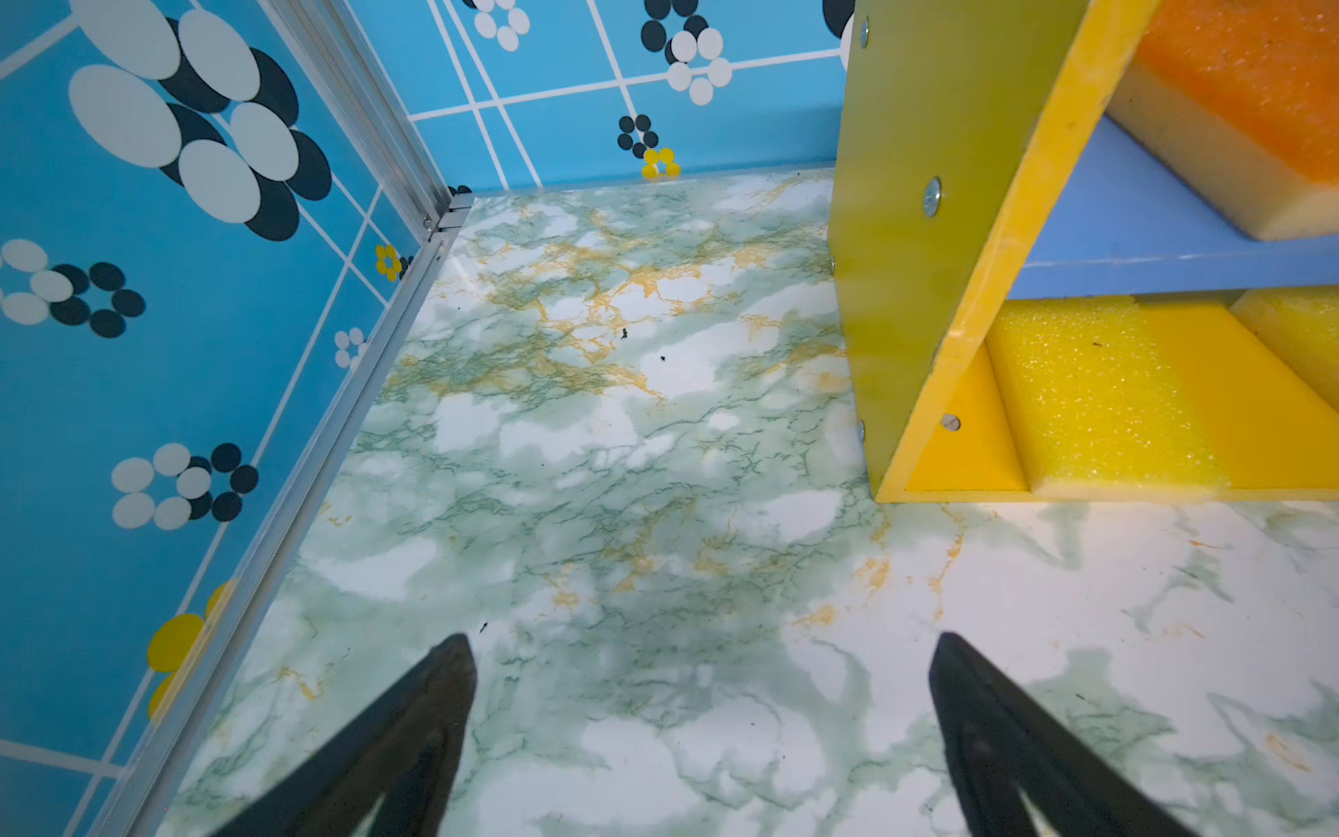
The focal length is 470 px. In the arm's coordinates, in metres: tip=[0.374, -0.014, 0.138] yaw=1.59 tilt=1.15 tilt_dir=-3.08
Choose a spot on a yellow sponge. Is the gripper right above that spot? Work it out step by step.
Yellow sponge: at (1109, 440)
Where the gripper would land: (721, 730)
Error right in the image ≈ 0.182 m
Error up in the image ≈ 0.098 m
Image right, in the arm's axes = (cos(yaw), sin(yaw)) = (cos(1.59), sin(1.59)) = (-0.019, 1.000)
Image up, in the arm's axes = (-sin(yaw), cos(yaw)) = (-1.000, -0.019)
Move = error right × image right + error up × image up = 0.182 × (-0.019, 1.000) + 0.098 × (-1.000, -0.019) = (-0.101, 0.180) m
Target = tip + move = (0.374, -0.014) + (-0.101, 0.180) = (0.273, 0.166) m
Length of the move = √((-0.101)² + 0.180²) = 0.206 m
Lined up (within 0.02 m)? 0.206 ≥ 0.02, so no
